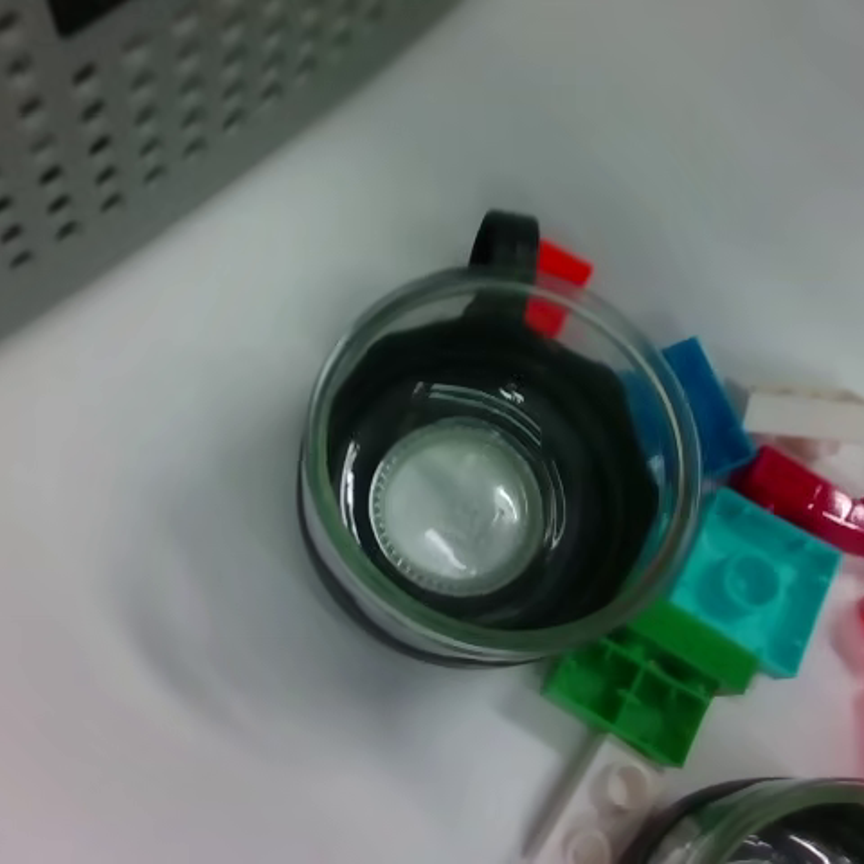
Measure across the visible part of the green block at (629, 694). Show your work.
Physical size ≈ 2.1 cm
Opposite edges: (609, 731), (656, 646)
Size in pixels = √((656 - 609)² + (731 - 646)²) = 97 px
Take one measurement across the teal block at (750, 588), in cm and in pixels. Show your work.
Physical size ≈ 2.9 cm
Opposite edges: (725, 634), (787, 523)
Size in pixels = √((787 - 725)² + (634 - 523)²) = 127 px
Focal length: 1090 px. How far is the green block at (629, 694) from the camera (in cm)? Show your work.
Distance = focal length × physical size / size in pixels = 1090 × 2.1 / 97 = 23.6 cm
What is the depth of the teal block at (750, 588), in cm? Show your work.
Distance = focal length × physical size / size in pixels = 1090 × 2.9 / 127 = 24.9 cm
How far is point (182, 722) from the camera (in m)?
0.22
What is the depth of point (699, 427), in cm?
25.2
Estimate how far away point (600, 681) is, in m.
0.23
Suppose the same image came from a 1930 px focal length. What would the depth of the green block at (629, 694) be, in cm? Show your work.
Distance = focal length × physical size / size in pixels = 1930 × 2.1 / 97 = 41.8 cm
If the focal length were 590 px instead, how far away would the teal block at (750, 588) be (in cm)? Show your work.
Distance = focal length × physical size / size in pixels = 590 × 2.9 / 127 = 13.5 cm
